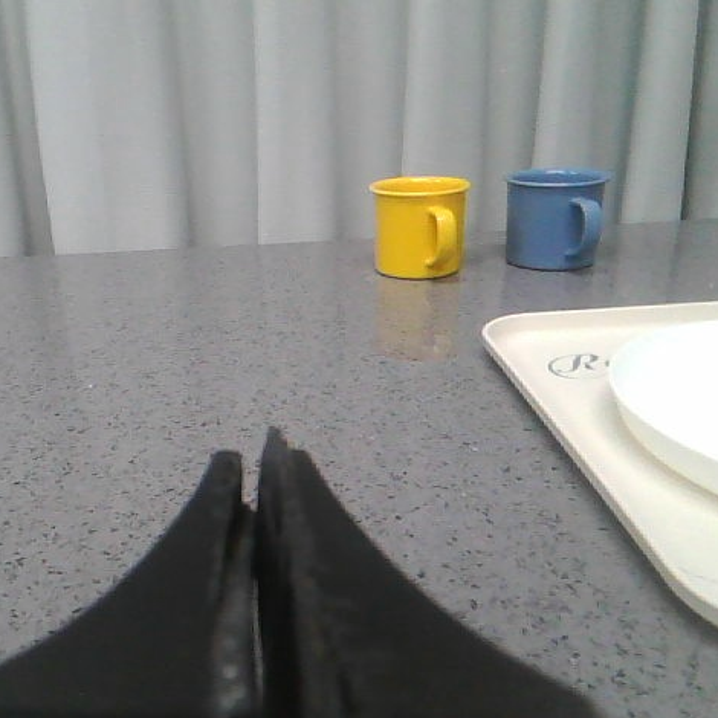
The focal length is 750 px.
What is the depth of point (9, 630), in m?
0.238
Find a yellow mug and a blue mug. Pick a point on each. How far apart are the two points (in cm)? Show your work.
Yellow mug: pixel (420, 210), depth: about 55.9 cm
Blue mug: pixel (553, 202), depth: about 55.8 cm
Offset in the image plane: about 9.8 cm
Depth offset = 55.9 - 55.8 = 0.1 cm
Distance = sqrt(offset in the image plane^2 + depth offset^2) = sqrt(9.8^2 + 0.1^2) = 9.8 cm
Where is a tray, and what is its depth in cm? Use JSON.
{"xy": [692, 533], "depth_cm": 26.0}
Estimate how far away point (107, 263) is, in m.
0.692
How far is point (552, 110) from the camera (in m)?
0.691
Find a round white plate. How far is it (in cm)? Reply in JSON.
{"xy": [679, 378], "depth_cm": 36.7}
